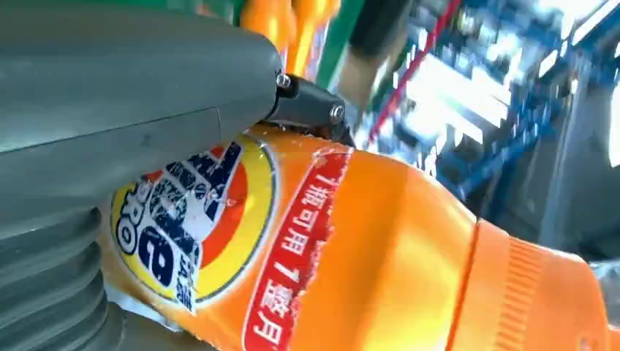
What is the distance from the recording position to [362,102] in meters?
1.069
